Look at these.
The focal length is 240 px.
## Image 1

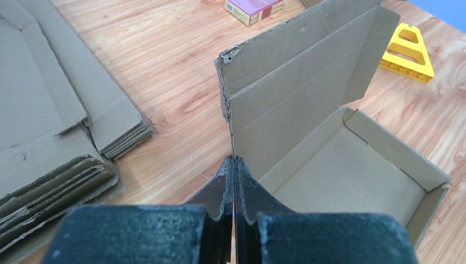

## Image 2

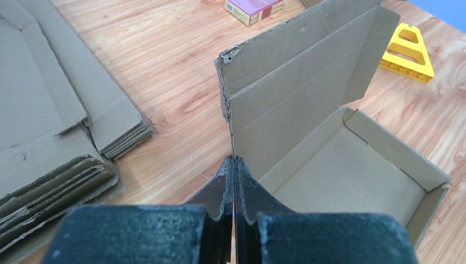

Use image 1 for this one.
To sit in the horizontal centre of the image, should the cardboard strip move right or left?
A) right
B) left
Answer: B)
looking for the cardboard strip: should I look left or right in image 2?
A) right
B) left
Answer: A)
